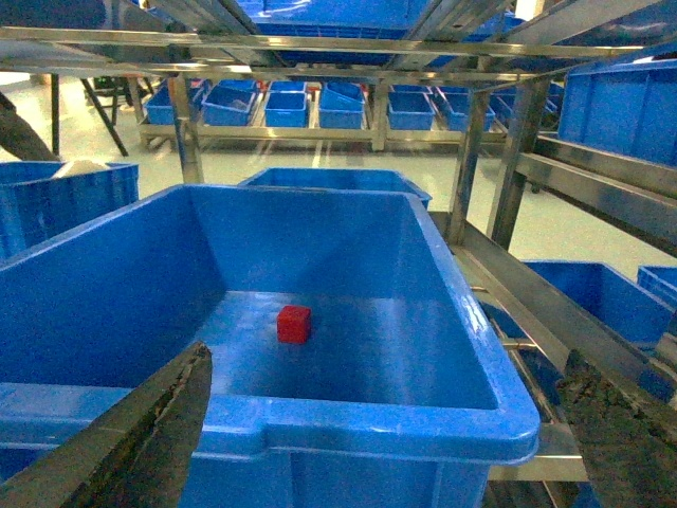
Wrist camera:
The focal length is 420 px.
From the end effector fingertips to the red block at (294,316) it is 43.7 cm.
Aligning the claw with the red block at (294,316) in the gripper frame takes 8.0 cm left and 25.5 cm down.
